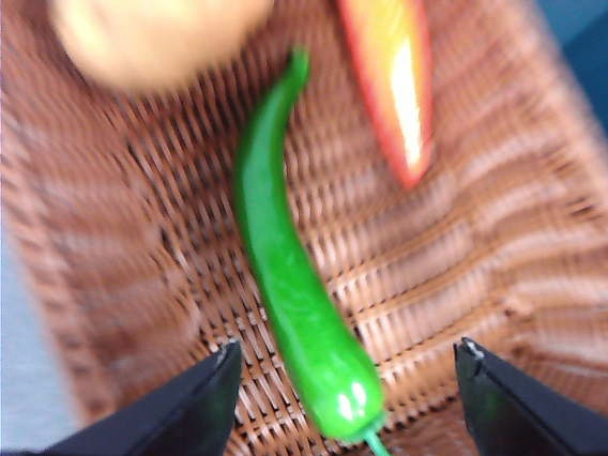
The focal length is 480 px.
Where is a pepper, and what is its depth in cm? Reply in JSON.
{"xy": [332, 371], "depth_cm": 18.3}
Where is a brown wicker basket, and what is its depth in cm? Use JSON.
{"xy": [519, 248], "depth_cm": 21.7}
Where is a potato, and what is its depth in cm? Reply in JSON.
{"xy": [134, 45], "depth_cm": 18.1}
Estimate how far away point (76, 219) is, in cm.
17.3
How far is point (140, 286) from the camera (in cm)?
19.0
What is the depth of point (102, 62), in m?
0.182
